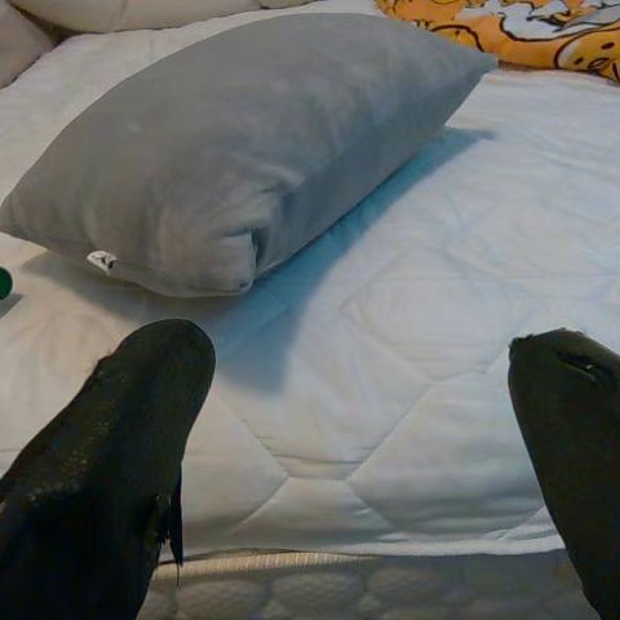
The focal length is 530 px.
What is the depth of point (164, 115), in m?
0.33
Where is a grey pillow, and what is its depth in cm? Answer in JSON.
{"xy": [222, 155], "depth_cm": 30.8}
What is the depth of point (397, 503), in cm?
33.2
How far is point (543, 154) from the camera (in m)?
0.53
